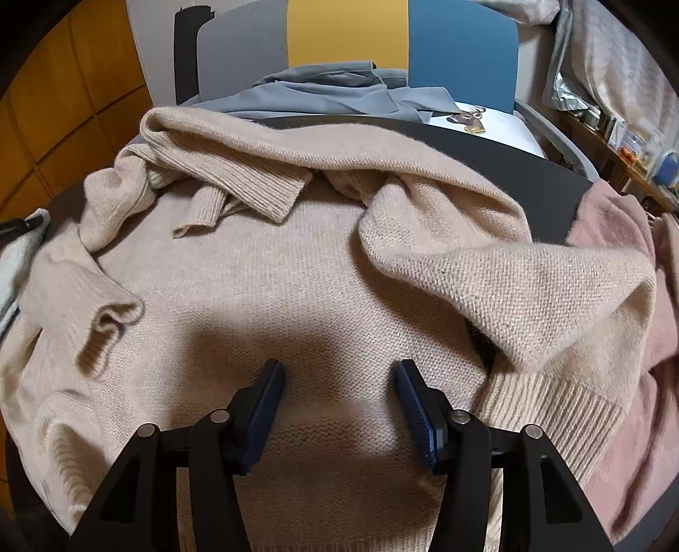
Is the spot at x=320, y=412 nearer than 4 centimeters to the camera or not?
A: Yes B: No
Answer: B
Pick the nearer of the spot at x=315, y=114 and the spot at x=205, y=250.
A: the spot at x=315, y=114 B: the spot at x=205, y=250
Answer: B
is the spot at x=519, y=313 nearer to camera compared to the spot at x=349, y=349
A: No B: Yes
Answer: B
Could you figure out which of the spot at x=170, y=248 and the spot at x=420, y=151 is farther away?
A: the spot at x=170, y=248 B: the spot at x=420, y=151
Answer: A
how far is it the spot at x=315, y=114 to the spot at x=349, y=349
A: 6.5 centimeters B: 62.4 centimeters C: 29.4 centimeters D: 13.8 centimeters
Answer: B
What is the Euclidean distance between the spot at x=320, y=412 and the spot at x=420, y=151?
A: 3.2 centimeters B: 1.5 centimeters C: 15.2 centimeters D: 7.0 centimeters
Answer: C
